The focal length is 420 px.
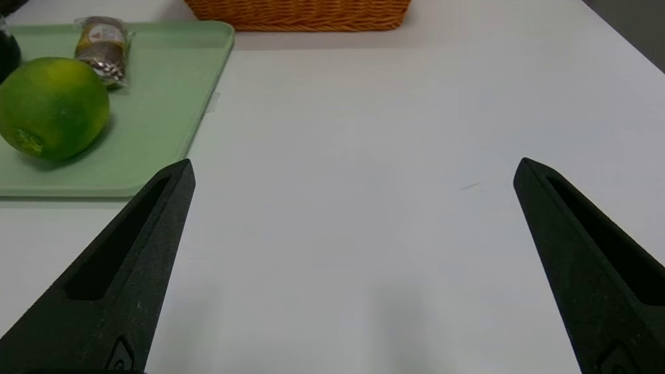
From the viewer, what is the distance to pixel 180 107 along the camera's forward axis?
1.134 ft

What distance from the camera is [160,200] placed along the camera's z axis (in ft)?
0.32

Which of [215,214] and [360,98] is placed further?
[360,98]

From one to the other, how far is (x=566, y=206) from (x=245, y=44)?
39.4 centimetres

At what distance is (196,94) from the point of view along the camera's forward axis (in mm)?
361

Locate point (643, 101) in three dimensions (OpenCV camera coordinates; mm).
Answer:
(253, -70, 349)

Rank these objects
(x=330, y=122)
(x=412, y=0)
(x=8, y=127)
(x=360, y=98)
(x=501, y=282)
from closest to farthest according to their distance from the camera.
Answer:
(x=501, y=282) < (x=8, y=127) < (x=330, y=122) < (x=360, y=98) < (x=412, y=0)

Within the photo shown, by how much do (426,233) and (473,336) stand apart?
0.07 meters

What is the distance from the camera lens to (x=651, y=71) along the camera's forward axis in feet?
1.26

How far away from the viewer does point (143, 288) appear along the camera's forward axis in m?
0.08

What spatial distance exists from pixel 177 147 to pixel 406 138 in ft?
0.56

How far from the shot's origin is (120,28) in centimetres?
40.2

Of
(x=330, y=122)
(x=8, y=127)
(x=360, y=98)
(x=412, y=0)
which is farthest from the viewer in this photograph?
(x=412, y=0)

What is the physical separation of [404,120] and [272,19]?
0.21 m

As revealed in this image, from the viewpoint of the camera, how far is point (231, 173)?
11.32 inches

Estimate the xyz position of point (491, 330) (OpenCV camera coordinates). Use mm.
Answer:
(76, 69, 203)

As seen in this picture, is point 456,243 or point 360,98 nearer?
point 456,243

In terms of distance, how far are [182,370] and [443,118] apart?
253 millimetres

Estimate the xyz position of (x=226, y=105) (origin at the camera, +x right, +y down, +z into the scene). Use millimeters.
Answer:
(-89, -68, 350)

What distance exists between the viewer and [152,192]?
0.328ft

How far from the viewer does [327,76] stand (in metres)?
0.38

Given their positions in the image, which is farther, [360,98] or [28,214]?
[360,98]

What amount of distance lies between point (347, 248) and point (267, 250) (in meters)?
0.05
